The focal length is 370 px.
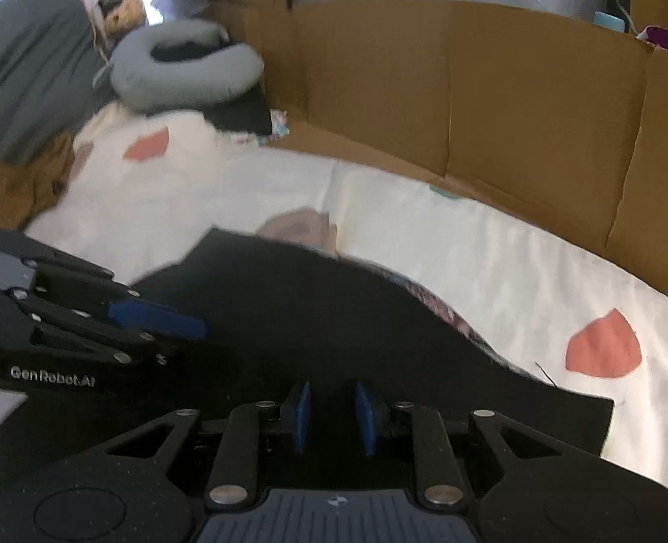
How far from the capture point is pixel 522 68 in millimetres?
289

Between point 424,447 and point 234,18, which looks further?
point 234,18

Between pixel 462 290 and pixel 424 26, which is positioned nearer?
pixel 462 290

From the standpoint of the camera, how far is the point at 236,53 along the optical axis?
55.7 cm

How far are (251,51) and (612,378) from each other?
27.78 inches

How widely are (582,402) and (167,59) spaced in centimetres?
74.6

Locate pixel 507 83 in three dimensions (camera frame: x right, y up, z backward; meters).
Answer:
(0.176, 0.198, -0.312)

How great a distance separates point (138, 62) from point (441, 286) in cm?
62.7

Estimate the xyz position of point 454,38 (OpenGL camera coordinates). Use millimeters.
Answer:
(131, 264, -331)

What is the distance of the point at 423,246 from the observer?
1.043 ft

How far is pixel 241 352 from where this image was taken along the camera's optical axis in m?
0.171

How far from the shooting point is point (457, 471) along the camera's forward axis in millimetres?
59

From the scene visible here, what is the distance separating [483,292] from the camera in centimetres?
27.2

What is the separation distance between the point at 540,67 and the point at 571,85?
0.036m

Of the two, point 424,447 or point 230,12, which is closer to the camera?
point 424,447

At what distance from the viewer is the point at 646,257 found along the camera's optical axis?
0.853 feet

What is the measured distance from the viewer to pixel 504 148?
35.6 cm
